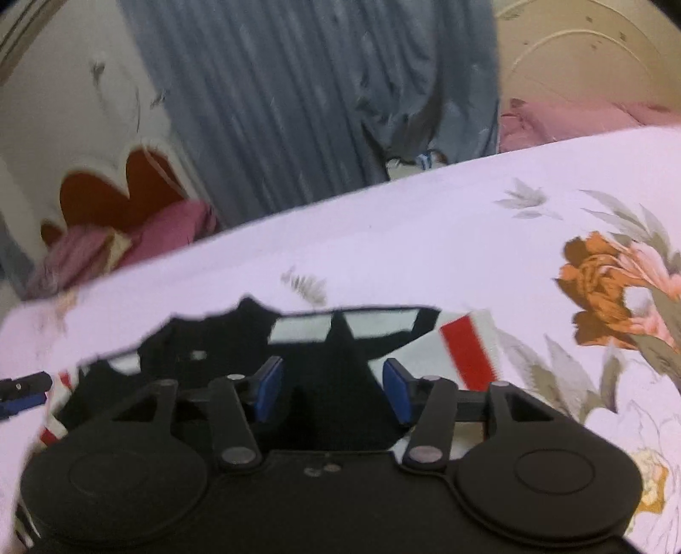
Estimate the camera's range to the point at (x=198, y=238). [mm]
Roughly 1318 millimetres
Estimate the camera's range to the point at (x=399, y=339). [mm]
Roughly 201 millimetres
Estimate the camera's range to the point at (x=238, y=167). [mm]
Roughly 1311 millimetres
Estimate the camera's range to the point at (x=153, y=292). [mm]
Roughly 372 millimetres
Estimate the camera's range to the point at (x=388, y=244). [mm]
Roughly 285 millimetres
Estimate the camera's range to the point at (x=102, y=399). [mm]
Roughly 245 millimetres
